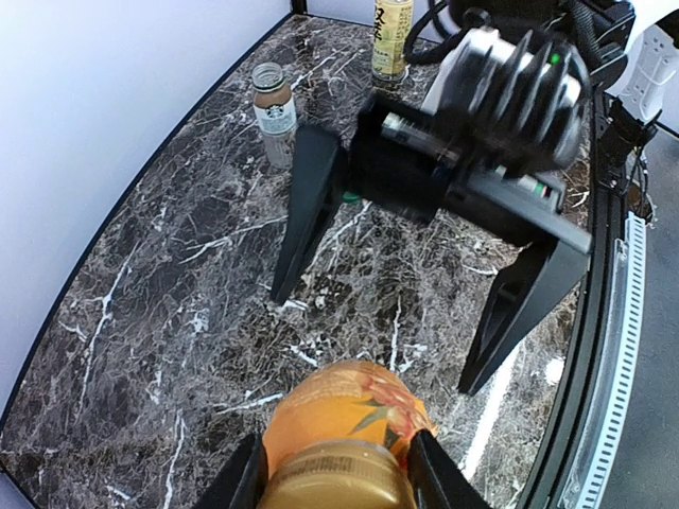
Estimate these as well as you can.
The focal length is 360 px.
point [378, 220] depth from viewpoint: 49.4 centimeters
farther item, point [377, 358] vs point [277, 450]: point [377, 358]
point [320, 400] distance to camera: 10.5 centimeters
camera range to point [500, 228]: 15.8 centimeters
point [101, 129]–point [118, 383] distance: 37.7 centimeters
